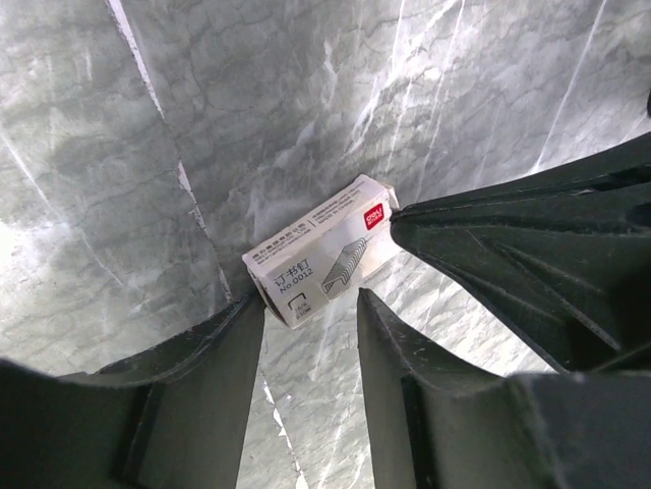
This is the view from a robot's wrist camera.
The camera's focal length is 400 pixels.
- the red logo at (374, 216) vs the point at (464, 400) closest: point at (464, 400)
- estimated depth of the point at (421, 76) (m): 0.14
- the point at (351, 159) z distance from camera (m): 0.14
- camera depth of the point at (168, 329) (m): 0.14
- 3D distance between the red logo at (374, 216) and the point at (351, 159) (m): 0.02
